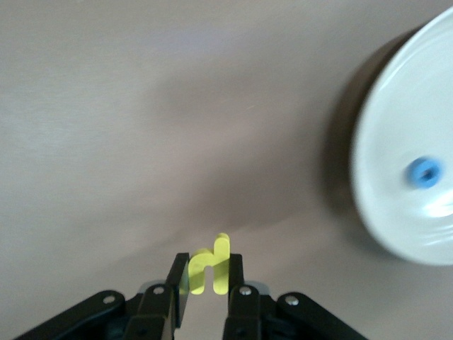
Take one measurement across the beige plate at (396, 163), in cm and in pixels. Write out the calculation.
Physical span ≈ 15.6 cm
Opposite edges: (401, 47), (401, 257)
Apparent span = 257 − 47 = 210 px
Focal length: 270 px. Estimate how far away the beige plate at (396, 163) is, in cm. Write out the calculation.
Distance = focal length × physical span / apparent span = 270 × 15.6 / 210 = 20.1 cm
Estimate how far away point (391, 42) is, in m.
0.193
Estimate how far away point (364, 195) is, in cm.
19.9
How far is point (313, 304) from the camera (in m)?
0.107
